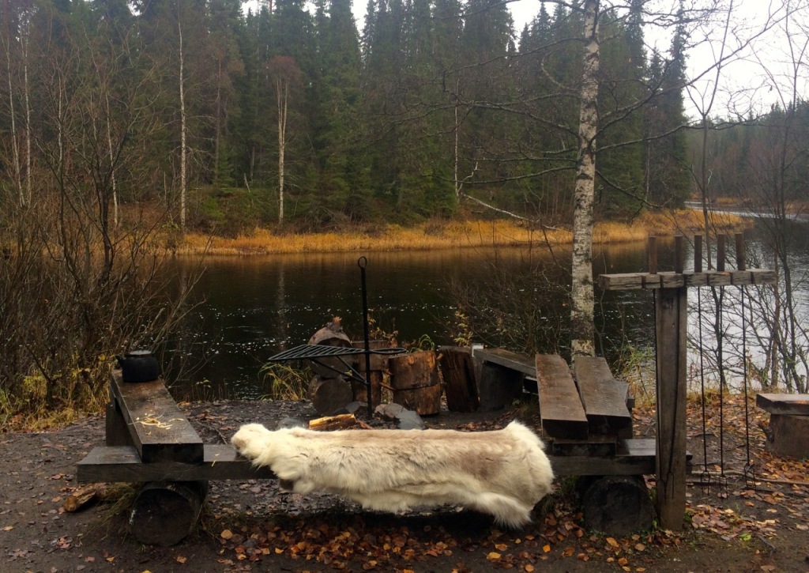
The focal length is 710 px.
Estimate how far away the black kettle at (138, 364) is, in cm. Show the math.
Endpoints: (118, 363), (158, 363)
Real span: about 26.8 cm
Span in pixels = 158 - 118 = 40 px
Depth = focal length * real span / span in pixels = 710 * 26.8 / 40 = 475.7 cm
